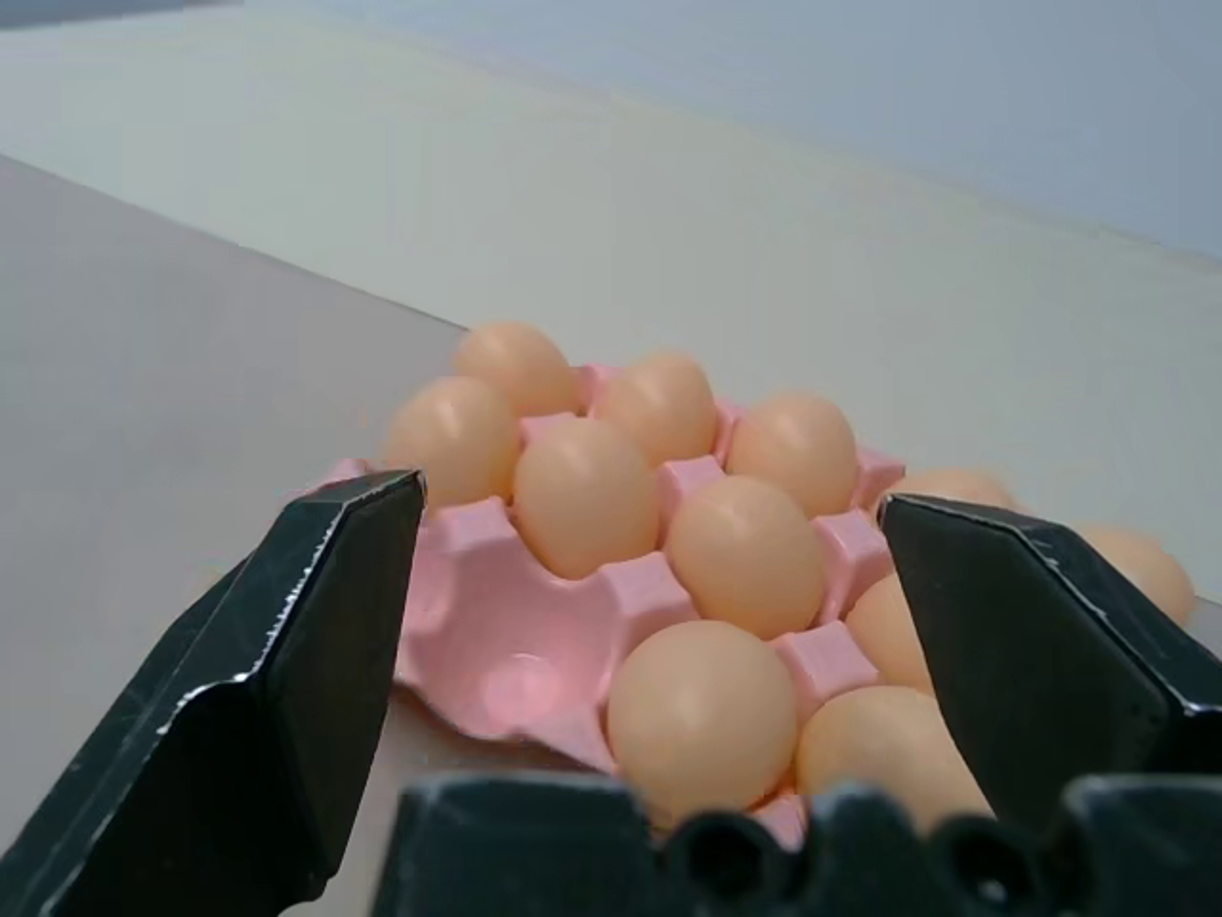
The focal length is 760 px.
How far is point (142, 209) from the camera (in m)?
0.373
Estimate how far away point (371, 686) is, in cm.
7.9
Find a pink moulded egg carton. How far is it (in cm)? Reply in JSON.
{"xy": [510, 648], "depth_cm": 18.6}
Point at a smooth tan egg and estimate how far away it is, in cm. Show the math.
Pixel: (701, 707)
Opposite edges: (609, 741), (792, 696)
Apparent span = sqrt((792 - 609)^2 + (741 - 696)^2) = 188 px
Physical span ≈ 3.8 cm
Distance from the camera = focal length * physical span / apparent span = 760 * 3.8 / 188 = 15.4 cm
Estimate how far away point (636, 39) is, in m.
0.591
